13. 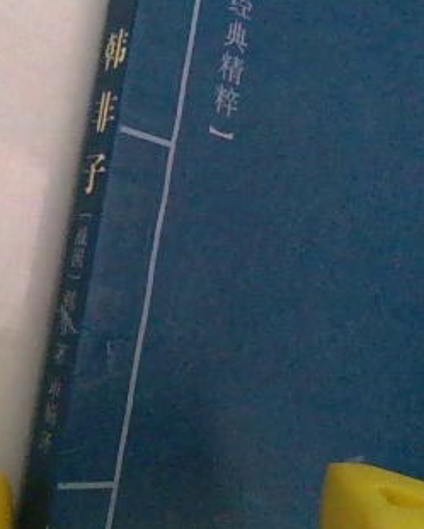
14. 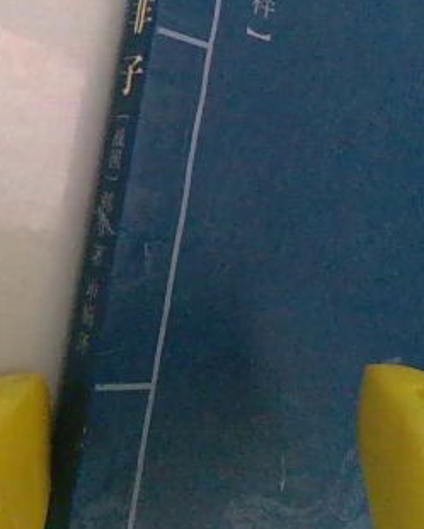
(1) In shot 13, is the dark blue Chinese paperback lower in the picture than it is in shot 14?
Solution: Yes
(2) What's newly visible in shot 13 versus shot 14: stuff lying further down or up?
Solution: Up
